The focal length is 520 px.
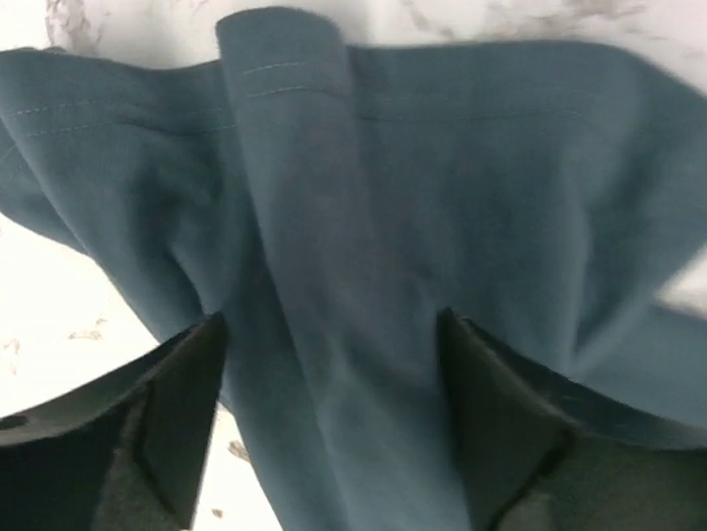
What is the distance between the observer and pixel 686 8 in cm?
13.8

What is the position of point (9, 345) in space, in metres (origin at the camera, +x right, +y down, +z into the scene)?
(-0.146, 0.034, 0.213)

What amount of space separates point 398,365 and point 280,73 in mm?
79

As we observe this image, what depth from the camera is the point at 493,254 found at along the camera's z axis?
0.481 ft

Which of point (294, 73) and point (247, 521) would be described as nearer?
point (294, 73)

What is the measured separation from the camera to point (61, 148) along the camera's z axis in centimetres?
13.9

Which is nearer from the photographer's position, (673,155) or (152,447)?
(152,447)

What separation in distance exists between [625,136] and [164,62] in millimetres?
142

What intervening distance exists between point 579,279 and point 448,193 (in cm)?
4.3

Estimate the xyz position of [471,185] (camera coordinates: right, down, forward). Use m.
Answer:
(0.034, -0.023, 0.150)

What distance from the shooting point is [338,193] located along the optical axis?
131mm

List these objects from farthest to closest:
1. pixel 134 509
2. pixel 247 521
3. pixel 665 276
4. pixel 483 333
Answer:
pixel 247 521 → pixel 665 276 → pixel 483 333 → pixel 134 509

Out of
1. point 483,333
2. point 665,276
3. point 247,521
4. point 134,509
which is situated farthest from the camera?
point 247,521

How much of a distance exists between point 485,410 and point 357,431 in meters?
0.046

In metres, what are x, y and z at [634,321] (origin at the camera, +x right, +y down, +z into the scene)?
(0.082, 0.016, 0.153)

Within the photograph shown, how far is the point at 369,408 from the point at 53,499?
0.086 metres

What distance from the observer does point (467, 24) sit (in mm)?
148

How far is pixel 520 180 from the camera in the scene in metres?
0.142

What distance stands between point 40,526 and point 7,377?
195 mm

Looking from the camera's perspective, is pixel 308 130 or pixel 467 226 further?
pixel 467 226

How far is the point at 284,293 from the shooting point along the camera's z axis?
0.457 feet

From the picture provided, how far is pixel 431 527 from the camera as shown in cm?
14.2

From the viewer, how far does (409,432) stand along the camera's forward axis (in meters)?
0.134
